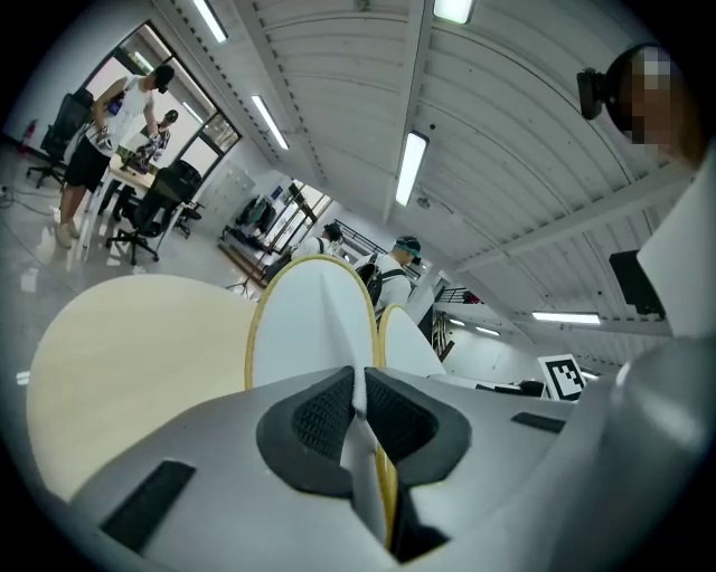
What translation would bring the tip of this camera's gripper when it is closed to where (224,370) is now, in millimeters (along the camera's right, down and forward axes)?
(-370, 170, 238)

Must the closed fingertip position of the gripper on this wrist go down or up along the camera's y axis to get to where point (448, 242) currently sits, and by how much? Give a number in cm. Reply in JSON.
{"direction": "up", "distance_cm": 94.3}

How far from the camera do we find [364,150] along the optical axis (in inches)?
88.40

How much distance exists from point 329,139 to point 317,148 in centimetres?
58.6

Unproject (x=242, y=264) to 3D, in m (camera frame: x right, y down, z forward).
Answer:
(-2.688, -0.495, 3.355)

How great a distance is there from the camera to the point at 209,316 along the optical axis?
476mm

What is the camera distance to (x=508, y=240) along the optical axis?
1.983 m

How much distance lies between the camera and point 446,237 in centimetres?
307.7

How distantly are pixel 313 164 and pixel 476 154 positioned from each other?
3363 mm

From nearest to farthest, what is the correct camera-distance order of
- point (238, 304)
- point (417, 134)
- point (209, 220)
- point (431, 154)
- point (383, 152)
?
point (238, 304) → point (417, 134) → point (431, 154) → point (383, 152) → point (209, 220)

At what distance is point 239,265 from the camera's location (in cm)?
332.2

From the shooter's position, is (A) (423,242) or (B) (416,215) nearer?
(B) (416,215)

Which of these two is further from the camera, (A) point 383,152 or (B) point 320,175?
(B) point 320,175

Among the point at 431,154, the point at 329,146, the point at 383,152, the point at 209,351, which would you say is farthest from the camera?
the point at 329,146

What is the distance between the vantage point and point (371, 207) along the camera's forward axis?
3.893m

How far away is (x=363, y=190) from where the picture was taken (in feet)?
11.236

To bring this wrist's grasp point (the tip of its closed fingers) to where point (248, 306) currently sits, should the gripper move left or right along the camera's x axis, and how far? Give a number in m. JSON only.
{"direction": "left", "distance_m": 0.549}

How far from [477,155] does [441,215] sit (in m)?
1.329

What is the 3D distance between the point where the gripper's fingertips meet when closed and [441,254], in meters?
4.120

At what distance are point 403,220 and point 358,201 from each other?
1248mm

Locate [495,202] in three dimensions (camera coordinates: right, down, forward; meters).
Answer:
(1.659, -1.037, 1.652)

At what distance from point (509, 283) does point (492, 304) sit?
0.965 meters

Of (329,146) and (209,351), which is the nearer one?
(209,351)

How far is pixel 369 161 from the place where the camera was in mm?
2427

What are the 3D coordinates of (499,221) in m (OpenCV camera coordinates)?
(1.878, -0.877, 1.844)

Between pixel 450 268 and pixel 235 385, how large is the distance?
13.568 ft

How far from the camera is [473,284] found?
360.0cm
